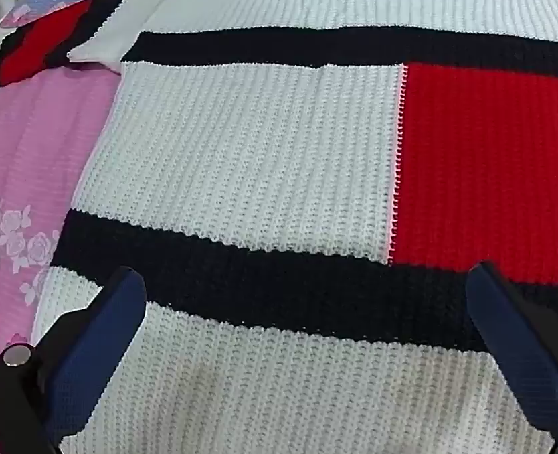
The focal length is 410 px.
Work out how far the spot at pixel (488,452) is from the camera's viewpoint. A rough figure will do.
Roughly 14 cm from the viewpoint.
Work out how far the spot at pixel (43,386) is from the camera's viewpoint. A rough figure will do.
Roughly 7 cm from the viewpoint.
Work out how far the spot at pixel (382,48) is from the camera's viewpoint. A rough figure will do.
Roughly 25 cm from the viewpoint.
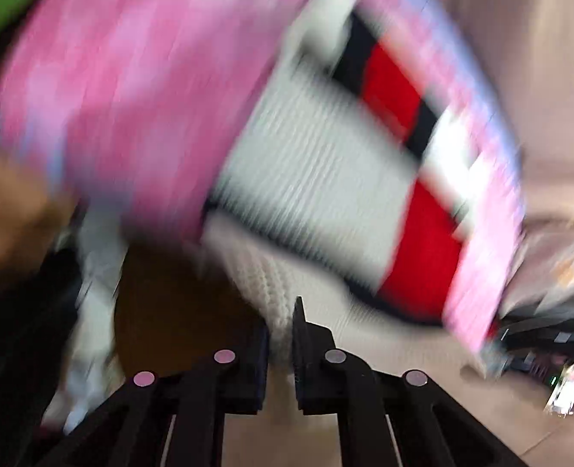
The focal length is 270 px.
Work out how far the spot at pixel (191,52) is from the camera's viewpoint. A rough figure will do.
Roughly 16 cm from the viewpoint.
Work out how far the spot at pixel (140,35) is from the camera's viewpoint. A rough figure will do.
Roughly 14 cm from the viewpoint.
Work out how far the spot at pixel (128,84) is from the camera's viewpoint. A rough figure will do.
Roughly 14 cm from the viewpoint.
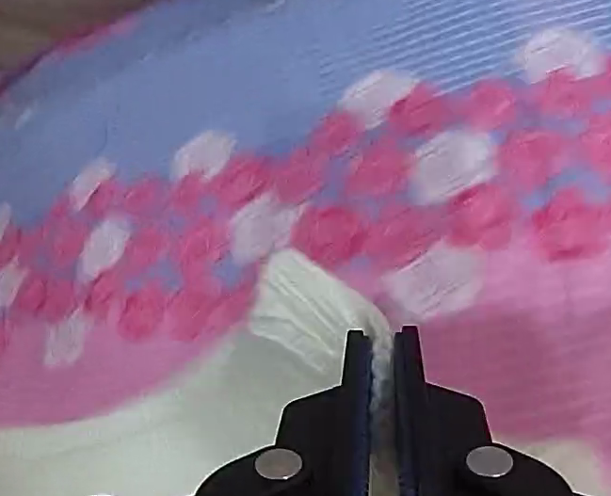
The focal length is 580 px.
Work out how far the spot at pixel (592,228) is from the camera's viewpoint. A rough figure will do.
Roughly 19 cm from the viewpoint.
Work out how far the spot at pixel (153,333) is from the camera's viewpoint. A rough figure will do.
Roughly 26 cm from the viewpoint.
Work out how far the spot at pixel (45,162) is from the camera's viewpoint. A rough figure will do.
Roughly 39 cm from the viewpoint.
